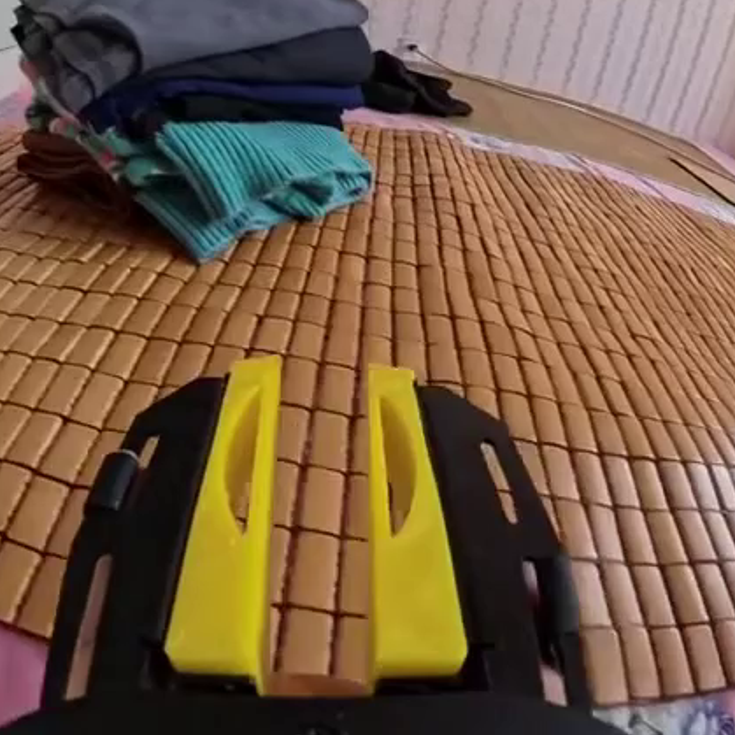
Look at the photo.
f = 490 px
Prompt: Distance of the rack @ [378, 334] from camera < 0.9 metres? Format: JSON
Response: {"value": null}

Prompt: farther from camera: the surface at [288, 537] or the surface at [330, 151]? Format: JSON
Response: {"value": "surface at [330, 151]"}

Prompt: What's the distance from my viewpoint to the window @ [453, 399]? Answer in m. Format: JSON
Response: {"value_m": null}

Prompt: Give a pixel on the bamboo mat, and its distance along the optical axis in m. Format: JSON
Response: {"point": [574, 325], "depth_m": 0.421}

